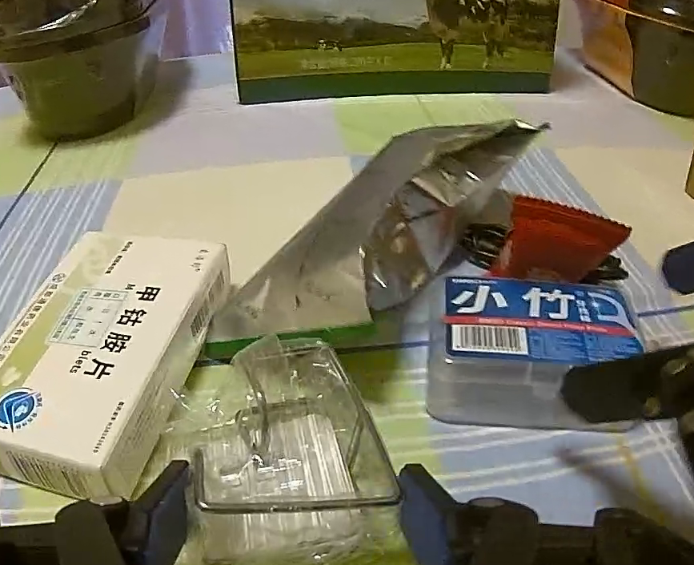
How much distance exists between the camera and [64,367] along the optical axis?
19.2 cm

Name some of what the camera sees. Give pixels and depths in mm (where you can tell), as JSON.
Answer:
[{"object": "white medicine box", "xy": [94, 366], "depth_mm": 194}, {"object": "wire hook", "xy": [294, 463]}, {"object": "dark wrapped bowl", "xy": [70, 29], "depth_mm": 346}, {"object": "blue-label box", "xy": [533, 341], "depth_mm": 202}]

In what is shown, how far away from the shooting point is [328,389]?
6.87 inches

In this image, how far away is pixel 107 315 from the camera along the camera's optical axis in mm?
215

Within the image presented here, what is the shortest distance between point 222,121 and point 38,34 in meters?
0.151

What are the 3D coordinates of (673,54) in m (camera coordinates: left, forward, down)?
(-0.287, 0.441, -0.203)

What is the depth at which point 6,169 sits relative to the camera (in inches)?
14.92

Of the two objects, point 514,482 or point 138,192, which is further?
point 138,192

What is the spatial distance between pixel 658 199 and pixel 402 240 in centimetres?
21.7

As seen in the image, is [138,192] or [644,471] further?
[138,192]

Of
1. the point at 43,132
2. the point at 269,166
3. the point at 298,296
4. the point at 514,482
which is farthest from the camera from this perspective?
the point at 43,132

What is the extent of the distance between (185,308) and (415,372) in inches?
3.61

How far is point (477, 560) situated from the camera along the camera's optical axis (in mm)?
79

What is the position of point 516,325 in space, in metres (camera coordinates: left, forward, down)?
(-0.061, 0.208, 0.015)

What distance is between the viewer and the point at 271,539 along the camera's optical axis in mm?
136

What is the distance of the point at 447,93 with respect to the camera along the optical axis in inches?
18.94

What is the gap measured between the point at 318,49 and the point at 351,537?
389mm

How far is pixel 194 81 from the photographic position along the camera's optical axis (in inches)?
20.21
